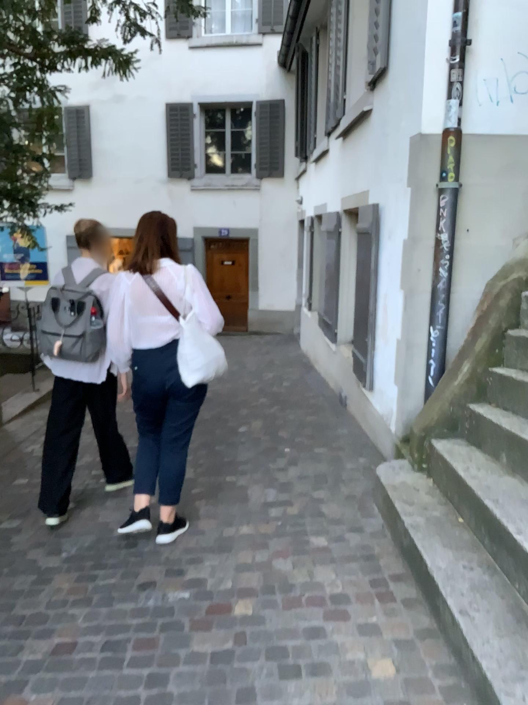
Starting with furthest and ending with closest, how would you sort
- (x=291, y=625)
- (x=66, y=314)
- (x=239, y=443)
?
(x=239, y=443)
(x=66, y=314)
(x=291, y=625)

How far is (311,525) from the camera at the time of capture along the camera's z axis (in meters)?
3.18

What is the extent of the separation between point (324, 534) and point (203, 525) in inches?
26.1

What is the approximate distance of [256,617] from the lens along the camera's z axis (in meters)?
2.39

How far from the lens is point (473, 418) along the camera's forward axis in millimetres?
3312

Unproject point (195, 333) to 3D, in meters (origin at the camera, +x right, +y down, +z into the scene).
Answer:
(-0.32, -0.05, 2.77)

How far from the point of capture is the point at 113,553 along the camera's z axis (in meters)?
2.95

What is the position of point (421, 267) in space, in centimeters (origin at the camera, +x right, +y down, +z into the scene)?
(102, -50, 383)

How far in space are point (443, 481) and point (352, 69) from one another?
139 inches

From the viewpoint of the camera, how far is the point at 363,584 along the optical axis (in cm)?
260

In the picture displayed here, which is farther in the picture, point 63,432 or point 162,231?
point 63,432

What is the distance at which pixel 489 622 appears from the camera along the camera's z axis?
207 cm

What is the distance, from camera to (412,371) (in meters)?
3.86

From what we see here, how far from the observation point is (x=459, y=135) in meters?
3.43

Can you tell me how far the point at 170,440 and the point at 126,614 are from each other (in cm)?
86

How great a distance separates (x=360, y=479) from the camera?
3822 mm

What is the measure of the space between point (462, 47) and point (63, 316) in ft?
8.83

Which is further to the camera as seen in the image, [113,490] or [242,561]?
[113,490]

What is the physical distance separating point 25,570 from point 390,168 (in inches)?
129

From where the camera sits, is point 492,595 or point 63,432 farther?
point 63,432

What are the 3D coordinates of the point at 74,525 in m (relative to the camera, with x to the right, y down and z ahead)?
(-1.05, 1.01, 3.30)

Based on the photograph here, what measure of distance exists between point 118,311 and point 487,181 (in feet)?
7.56

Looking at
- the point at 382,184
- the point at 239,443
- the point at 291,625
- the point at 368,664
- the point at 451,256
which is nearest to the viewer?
the point at 368,664
